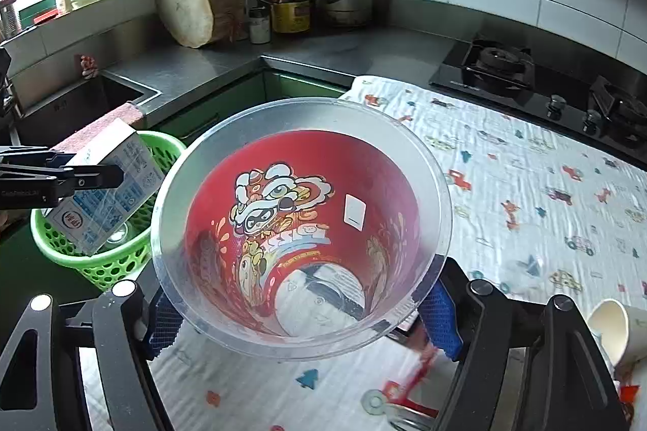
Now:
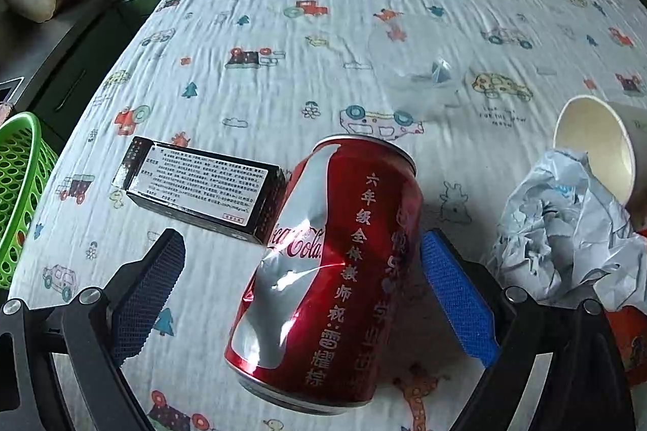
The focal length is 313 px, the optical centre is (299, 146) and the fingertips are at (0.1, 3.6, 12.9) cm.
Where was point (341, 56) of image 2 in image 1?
[476, 231]
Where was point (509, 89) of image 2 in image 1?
[569, 283]
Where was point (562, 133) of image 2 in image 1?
[592, 319]
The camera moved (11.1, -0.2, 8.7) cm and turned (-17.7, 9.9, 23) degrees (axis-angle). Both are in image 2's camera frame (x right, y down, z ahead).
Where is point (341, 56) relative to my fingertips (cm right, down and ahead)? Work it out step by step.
Same point in image 1: (476, 231)
Lens distortion: too large to triangulate
Estimated depth ≈ 24.5 cm
Right of the camera ≈ 3.4 cm
Down from the camera ≈ -7.3 cm
From the fingertips = (right, down, depth) − fingertips = (3.4, -7.3, 24.5) − (0.1, 3.6, 12.9) = (3.3, -10.9, 11.6) cm
Between the fingers? no
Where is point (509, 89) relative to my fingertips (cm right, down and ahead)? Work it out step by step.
Same point in image 1: (569, 283)
Lens distortion: too large to triangulate
Estimated depth ≈ 19.4 cm
Right of the camera ≈ 15.8 cm
Down from the camera ≈ -4.3 cm
From the fingertips = (right, down, depth) − fingertips = (15.8, -4.3, 19.4) − (0.1, 3.6, 12.9) = (15.7, -7.9, 6.5) cm
Between the fingers? no
